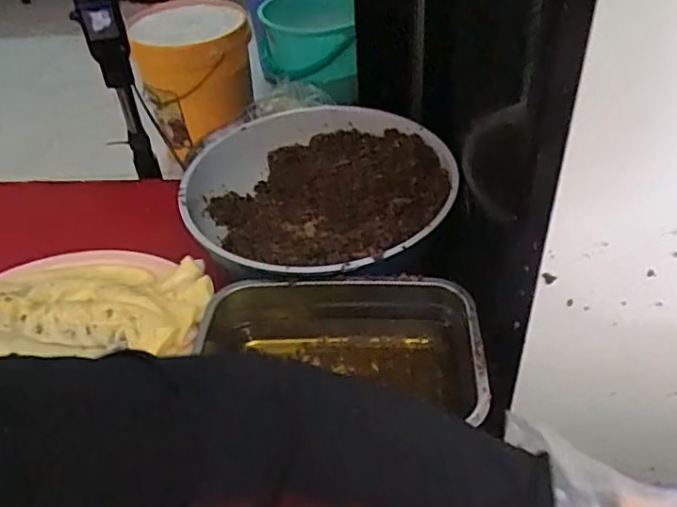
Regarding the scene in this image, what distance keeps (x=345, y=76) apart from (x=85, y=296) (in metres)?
0.995

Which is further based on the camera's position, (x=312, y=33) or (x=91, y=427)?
(x=312, y=33)

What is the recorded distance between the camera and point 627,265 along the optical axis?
393mm

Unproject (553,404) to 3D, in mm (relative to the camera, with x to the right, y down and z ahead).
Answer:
(172, 121, 487)

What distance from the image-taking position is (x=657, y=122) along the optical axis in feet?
1.072

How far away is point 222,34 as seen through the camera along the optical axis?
4.444ft

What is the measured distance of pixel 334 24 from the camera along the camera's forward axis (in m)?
1.308

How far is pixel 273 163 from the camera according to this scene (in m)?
0.699

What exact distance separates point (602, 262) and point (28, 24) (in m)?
2.512

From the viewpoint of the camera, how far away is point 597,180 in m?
0.352

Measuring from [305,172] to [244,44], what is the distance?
0.810 meters

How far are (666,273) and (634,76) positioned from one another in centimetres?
15.3

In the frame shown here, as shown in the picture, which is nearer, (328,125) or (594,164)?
(594,164)

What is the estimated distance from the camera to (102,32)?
0.856m

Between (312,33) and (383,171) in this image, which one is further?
(312,33)

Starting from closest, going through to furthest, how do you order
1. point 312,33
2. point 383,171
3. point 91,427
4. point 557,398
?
point 91,427 → point 557,398 → point 383,171 → point 312,33

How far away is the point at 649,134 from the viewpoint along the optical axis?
33.1 centimetres

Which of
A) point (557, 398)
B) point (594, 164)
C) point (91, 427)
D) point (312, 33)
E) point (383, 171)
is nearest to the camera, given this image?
point (91, 427)

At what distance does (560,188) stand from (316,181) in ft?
1.167

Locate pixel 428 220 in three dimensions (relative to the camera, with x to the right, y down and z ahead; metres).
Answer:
(0.079, -0.029, 0.541)

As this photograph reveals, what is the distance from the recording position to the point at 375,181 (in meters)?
0.635

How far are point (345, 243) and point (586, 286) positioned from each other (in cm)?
26.1

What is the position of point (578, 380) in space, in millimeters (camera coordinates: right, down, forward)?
(185, 98, 468)
